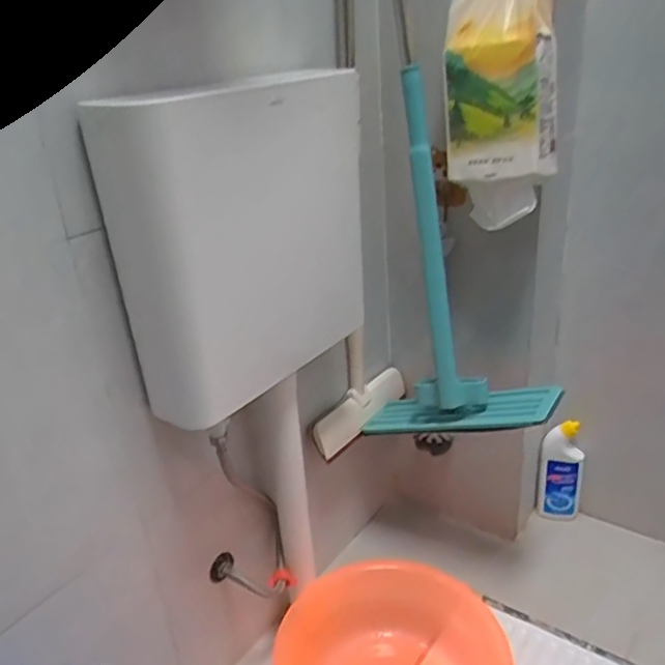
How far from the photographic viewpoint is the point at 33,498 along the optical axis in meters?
0.710

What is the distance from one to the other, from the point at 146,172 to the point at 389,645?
821mm

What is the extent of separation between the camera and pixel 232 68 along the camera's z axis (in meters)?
0.847

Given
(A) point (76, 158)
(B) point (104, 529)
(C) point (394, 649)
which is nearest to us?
(A) point (76, 158)

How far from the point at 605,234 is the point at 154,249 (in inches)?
27.92

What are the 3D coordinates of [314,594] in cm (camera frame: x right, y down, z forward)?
(-2.9, 42.0, 100.9)

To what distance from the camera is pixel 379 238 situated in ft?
3.890

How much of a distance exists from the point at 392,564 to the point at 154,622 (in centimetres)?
37.6

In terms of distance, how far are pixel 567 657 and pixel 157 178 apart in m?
0.936

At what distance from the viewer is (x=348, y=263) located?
35.13 inches

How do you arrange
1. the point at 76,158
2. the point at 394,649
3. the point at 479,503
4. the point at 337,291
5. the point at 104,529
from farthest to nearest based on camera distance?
the point at 479,503 > the point at 394,649 > the point at 337,291 > the point at 104,529 > the point at 76,158

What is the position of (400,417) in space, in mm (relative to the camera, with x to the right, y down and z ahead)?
(117, 147, 1080)

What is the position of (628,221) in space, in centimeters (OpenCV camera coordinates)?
(43.7, -16.5, 92.9)

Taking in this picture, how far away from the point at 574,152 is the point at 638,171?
0.191m

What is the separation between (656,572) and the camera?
117.2 centimetres

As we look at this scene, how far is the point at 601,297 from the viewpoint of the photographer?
3.476 feet

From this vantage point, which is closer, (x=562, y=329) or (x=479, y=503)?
(x=562, y=329)

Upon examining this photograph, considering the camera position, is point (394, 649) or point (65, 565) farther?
point (394, 649)

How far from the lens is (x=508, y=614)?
1.084m

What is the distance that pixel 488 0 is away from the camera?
0.832 metres

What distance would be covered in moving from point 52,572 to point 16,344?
0.291m

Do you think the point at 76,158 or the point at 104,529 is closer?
the point at 76,158

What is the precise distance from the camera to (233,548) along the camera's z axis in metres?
0.972
